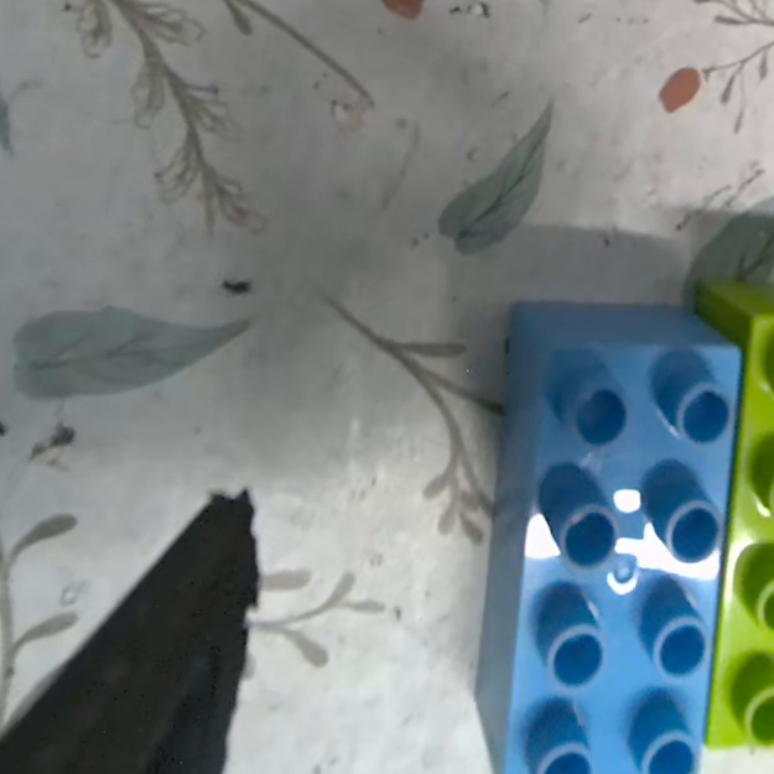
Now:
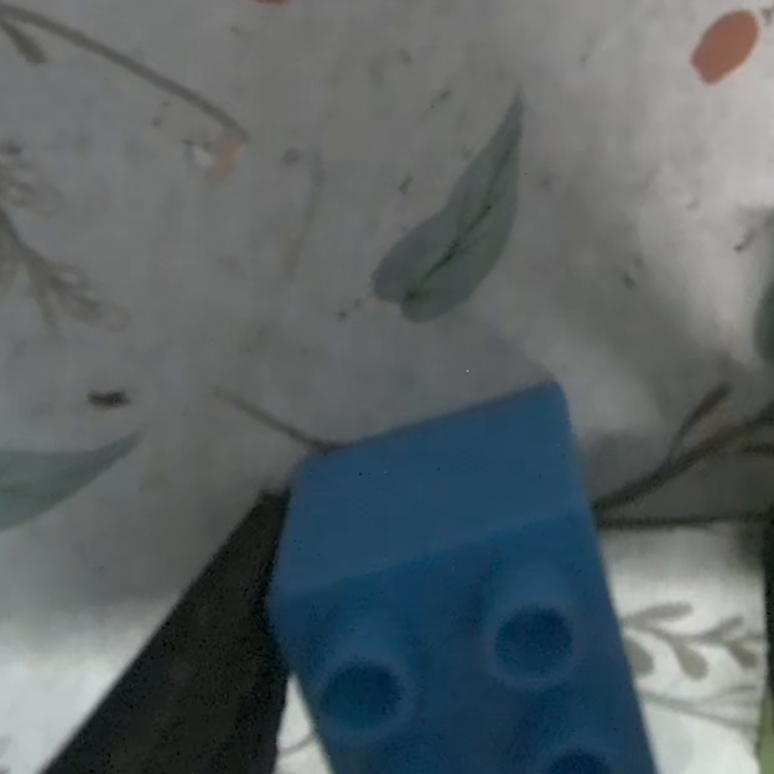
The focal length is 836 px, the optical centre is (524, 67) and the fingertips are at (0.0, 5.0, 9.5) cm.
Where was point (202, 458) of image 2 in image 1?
[294, 343]
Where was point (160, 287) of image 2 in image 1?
[293, 205]
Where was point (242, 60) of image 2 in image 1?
[380, 52]
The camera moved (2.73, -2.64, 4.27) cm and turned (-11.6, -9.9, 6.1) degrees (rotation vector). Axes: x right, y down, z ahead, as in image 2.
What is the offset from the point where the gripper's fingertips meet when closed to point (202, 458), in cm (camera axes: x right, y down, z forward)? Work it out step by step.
In image 1: (294, 343)
Lens distortion: small
Corrected for the turn = (294, 343) rotated by (11.6, 9.9, -6.1) degrees = (470, 173)
Parallax in y = 173 - 458 = -285 px
Pixels from centre = 173 - 67 = 106 px
Depth = (focal length * move down - pixels from centre * move ahead) / parallax = (836 * (-2.64) - 106 * 4.27) / (-285) = (-2207.04 - 452.62) / (-285) = -2659.66 / (-285) = 9.3 cm
Right of the camera: about -3.6 cm
Down from the camera: about 4.1 cm
Offset = (right, down, depth) - fingertips = (-3.6, 4.1, 9.3) - (0.0, 5.0, 9.5) = (-3.6, -0.9, -0.2) cm
Is that point where the fingertips would close? maybe
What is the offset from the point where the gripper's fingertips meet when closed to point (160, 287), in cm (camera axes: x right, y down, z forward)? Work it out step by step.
In image 1: (293, 205)
Lens distortion: small
Corrected for the turn = (293, 205) rotated by (11.6, 9.9, -6.1) degrees = (452, 48)
Parallax in x = 452 - 160 = 292 px
Pixels from centre = 452 - 524 = -72 px
Depth = (focal length * move right - pixels from centre * move ahead) / parallax = (836 * 2.73 - (-72) * 4.27) / 292 = (2282.28 - (-307.44)) / 292 = 2589.72 / 292 = 8.9 cm
Right of the camera = (x - centre x) * depth / focal length = (160 - 524) * 8.9 / 836 = -3.9 cm
Down from the camera = (y - centre y) * depth / focal length = (287 - 67) * 8.9 / 836 = 2.3 cm
Offset = (right, down, depth) - fingertips = (-3.9, 2.3, 8.9) - (0.0, 5.0, 9.5) = (-3.9, -2.7, -0.6) cm
Is that point where the fingertips would close? no
